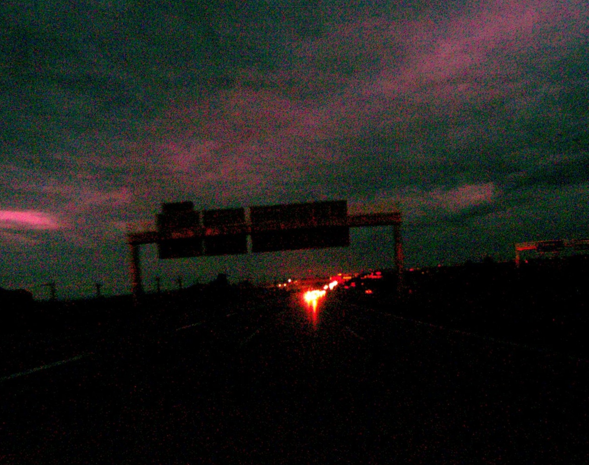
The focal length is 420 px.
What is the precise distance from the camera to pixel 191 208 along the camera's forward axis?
133 ft

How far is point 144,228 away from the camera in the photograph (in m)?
40.4

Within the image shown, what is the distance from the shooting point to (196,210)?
40.4 metres

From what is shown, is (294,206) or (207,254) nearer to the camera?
(294,206)

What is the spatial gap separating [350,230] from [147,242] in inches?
733

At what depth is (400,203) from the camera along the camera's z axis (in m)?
37.9

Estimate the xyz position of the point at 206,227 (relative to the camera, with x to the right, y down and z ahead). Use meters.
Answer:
(-8.00, -0.44, 38.89)

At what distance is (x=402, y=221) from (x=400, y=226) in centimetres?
51

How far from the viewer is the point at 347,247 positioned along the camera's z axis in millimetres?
39108

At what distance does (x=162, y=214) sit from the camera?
40579mm

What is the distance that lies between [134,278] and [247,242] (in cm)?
1092

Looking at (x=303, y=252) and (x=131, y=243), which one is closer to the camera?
(x=131, y=243)

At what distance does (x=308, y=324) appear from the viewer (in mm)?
21861

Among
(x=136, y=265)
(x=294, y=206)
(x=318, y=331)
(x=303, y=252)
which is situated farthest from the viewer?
(x=303, y=252)

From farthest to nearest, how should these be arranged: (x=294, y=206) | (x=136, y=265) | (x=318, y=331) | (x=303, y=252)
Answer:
1. (x=303, y=252)
2. (x=136, y=265)
3. (x=294, y=206)
4. (x=318, y=331)

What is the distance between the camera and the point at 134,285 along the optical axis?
38.7 meters

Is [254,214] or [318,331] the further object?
[254,214]

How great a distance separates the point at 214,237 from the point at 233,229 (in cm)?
223

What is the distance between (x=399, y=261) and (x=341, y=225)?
19.7ft

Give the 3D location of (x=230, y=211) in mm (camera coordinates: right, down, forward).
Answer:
(-6013, -1903, 40291)

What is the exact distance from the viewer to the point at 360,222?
37956 mm

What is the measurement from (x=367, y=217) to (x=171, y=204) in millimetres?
18290

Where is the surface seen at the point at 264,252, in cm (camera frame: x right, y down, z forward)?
(-285, 186, 3962)
